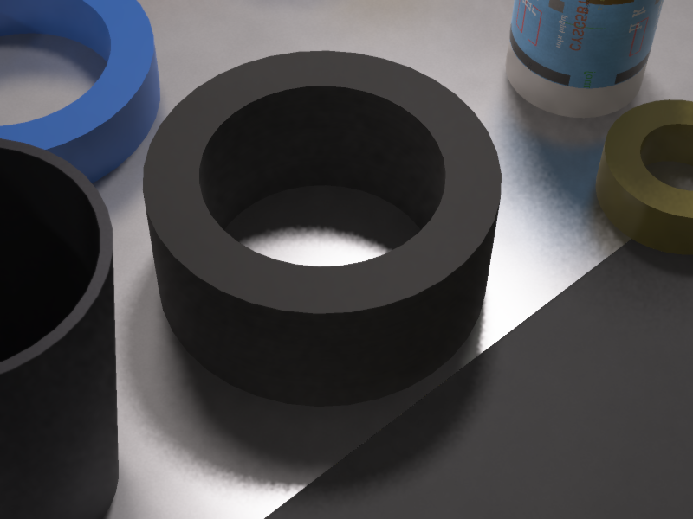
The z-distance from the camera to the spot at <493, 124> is 48.0 centimeters.
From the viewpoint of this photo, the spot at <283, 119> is 43.1 centimeters away.
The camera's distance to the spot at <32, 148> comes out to 32.3 centimeters.
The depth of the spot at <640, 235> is 44.2 centimeters.
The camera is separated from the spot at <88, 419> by 32.6 centimeters.
